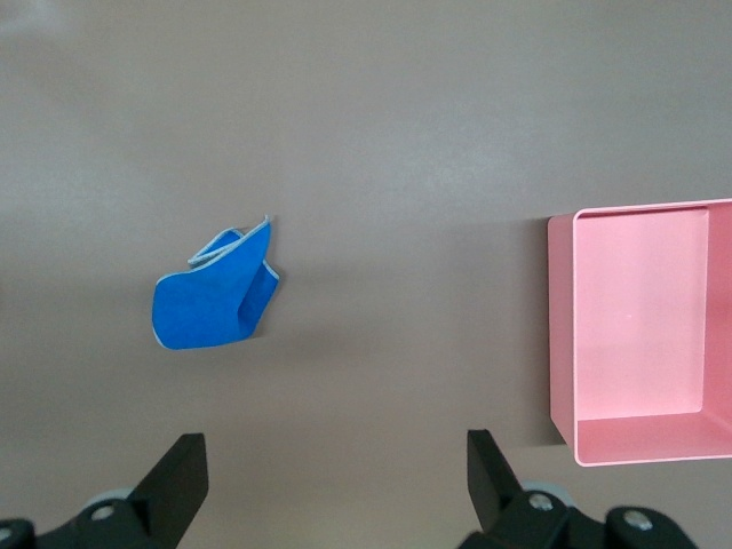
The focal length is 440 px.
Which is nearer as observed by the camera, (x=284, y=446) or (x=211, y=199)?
(x=211, y=199)

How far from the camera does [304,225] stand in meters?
0.616

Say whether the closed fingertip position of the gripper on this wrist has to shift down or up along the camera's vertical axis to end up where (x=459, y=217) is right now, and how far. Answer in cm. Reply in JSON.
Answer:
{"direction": "up", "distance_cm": 14.0}

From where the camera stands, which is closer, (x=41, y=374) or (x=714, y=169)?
(x=714, y=169)

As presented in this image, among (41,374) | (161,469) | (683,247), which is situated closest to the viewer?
(161,469)

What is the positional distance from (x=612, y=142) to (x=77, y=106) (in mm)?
729

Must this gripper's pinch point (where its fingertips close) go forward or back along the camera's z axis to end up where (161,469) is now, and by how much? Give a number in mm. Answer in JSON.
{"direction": "back", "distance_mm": 40}

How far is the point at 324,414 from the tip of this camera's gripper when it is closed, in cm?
51.5

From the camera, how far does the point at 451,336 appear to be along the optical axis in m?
0.635

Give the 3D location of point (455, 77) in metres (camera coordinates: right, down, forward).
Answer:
(0.116, -0.264, 0.585)

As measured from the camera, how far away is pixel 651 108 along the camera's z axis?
1.925ft

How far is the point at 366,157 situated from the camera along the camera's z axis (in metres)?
0.602

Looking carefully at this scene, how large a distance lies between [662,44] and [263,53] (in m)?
0.526

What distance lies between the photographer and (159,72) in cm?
59.0

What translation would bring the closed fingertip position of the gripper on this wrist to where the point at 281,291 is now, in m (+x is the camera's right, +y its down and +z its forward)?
(-0.112, -0.039, 0.467)

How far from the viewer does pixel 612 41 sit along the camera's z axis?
576 mm

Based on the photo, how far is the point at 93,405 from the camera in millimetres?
659

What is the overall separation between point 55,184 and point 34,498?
0.483m

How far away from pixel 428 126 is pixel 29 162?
1.819ft

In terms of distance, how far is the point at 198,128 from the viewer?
600mm

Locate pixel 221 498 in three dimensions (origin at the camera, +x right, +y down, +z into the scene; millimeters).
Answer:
(-227, 342, 676)

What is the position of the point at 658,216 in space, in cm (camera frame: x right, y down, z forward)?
(40.0, -8.2, 60.5)

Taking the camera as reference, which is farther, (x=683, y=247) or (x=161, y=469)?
(x=683, y=247)

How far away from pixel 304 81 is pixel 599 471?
70.8cm

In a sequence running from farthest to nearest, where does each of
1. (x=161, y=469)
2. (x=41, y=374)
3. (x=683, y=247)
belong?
1. (x=41, y=374)
2. (x=683, y=247)
3. (x=161, y=469)

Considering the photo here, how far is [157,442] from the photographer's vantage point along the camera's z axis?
0.665m

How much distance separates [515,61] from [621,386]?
480 millimetres
